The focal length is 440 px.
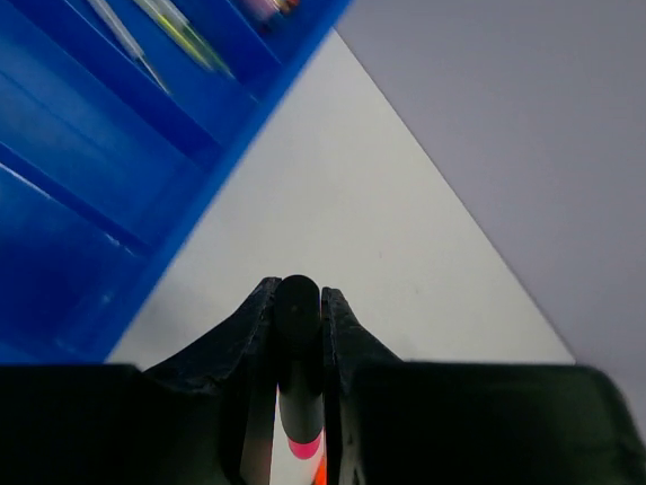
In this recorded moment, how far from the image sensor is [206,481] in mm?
61

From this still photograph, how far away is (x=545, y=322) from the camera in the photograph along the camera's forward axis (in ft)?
2.532

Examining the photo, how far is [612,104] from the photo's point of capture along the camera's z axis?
38.0 centimetres

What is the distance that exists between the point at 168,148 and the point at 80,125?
60 mm

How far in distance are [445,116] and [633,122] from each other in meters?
0.171

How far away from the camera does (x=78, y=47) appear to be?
275 millimetres

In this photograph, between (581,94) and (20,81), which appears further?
(581,94)

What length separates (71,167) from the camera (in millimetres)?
291

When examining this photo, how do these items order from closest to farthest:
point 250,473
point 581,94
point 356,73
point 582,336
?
1. point 250,473
2. point 581,94
3. point 356,73
4. point 582,336

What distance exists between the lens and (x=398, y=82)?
1.544ft

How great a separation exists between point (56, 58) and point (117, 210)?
104mm

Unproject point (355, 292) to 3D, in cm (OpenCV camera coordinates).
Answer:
(3.5, 5.3, 47.0)

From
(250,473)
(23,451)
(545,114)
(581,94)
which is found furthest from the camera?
(545,114)

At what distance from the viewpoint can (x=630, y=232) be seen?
1.649ft

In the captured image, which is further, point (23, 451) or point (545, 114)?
point (545, 114)

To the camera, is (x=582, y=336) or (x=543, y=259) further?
(x=582, y=336)

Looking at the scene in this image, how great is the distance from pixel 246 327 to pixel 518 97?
0.407 m

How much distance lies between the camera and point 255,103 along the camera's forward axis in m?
0.301

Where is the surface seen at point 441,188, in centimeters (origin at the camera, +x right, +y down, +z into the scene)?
(15.0, -6.8, 56.4)

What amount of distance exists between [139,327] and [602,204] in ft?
1.589

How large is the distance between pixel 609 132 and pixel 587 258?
0.765ft

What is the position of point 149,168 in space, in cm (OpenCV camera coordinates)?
(-12.7, -5.4, 32.3)

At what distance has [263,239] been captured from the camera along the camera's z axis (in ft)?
1.290
